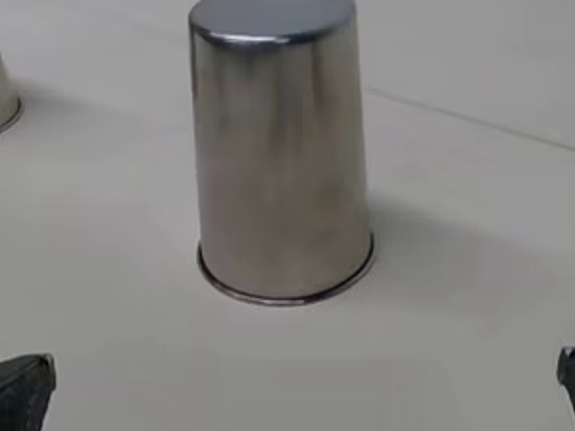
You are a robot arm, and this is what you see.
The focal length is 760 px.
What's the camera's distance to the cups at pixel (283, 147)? That's 20.8 centimeters.
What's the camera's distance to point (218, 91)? That's 20.7 centimeters.
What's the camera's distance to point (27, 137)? That's 32.7 centimeters.
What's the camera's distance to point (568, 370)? That's 10.5 centimeters.
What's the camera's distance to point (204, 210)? That's 23.5 centimeters.
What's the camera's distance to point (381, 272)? That's 24.1 centimeters.
